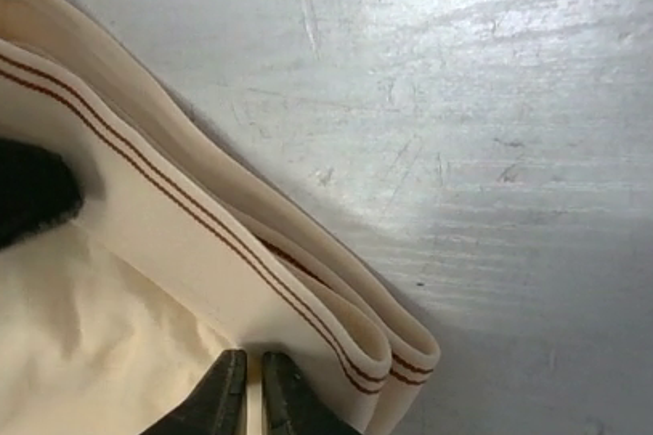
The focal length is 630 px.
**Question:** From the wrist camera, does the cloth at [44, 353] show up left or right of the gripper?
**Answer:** left

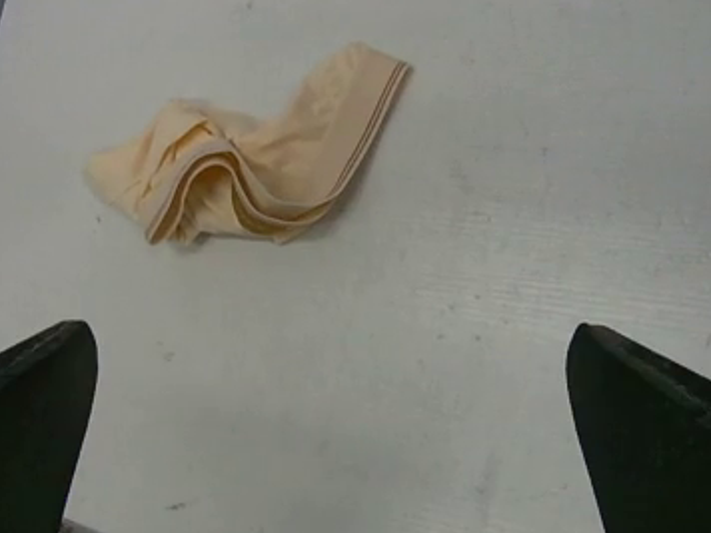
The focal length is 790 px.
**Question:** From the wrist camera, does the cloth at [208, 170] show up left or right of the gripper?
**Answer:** left

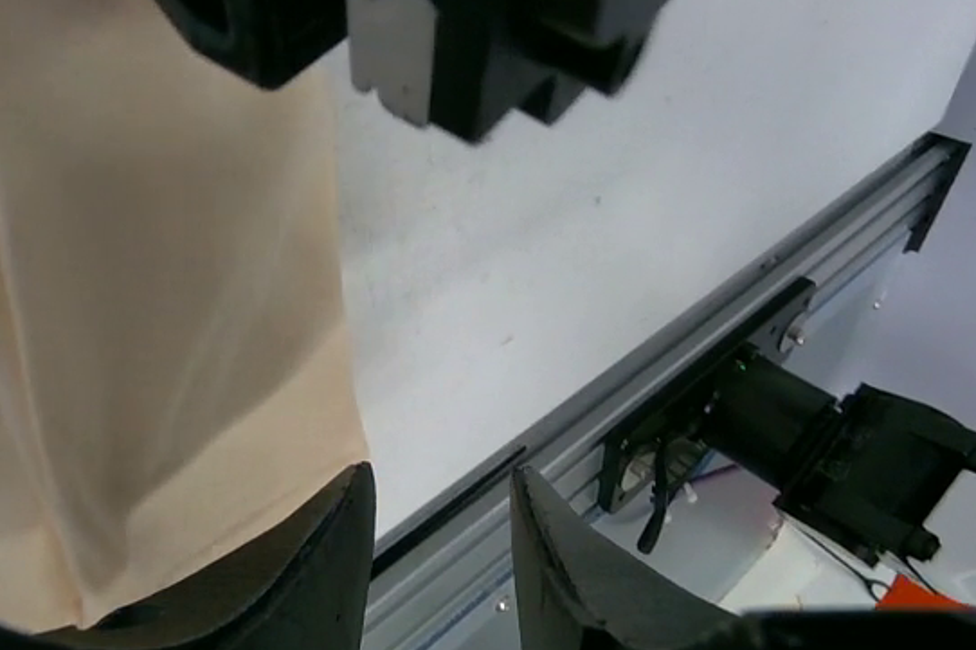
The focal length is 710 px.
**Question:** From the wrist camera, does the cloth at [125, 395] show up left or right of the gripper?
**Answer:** left

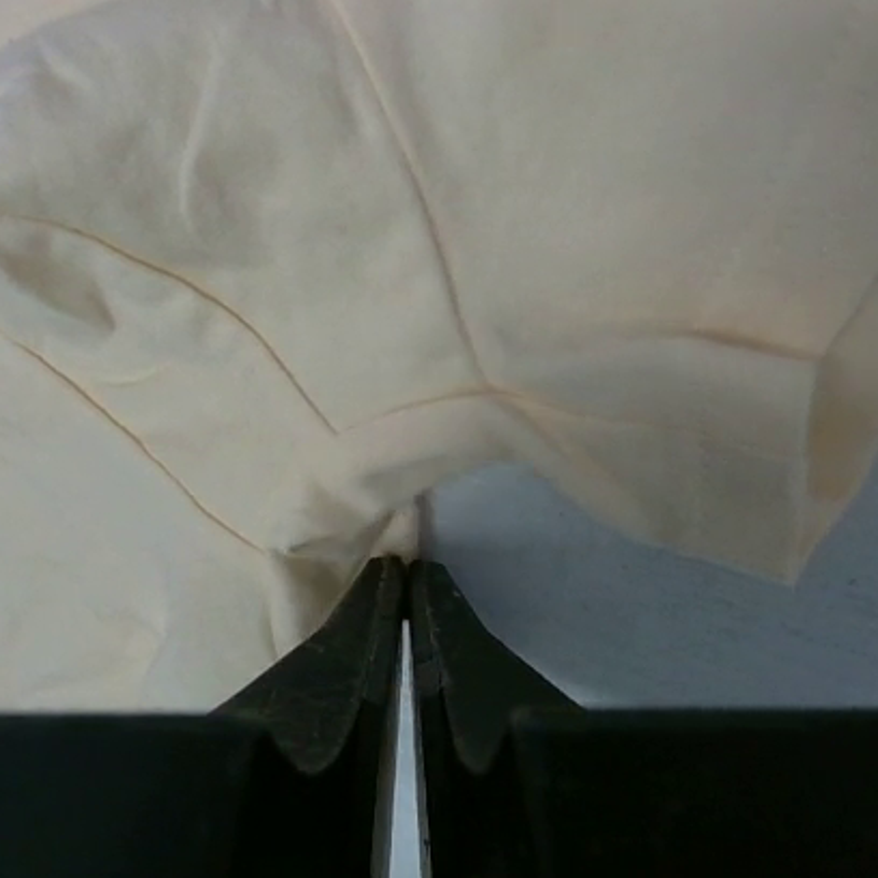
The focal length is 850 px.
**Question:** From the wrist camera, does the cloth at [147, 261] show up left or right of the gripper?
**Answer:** left

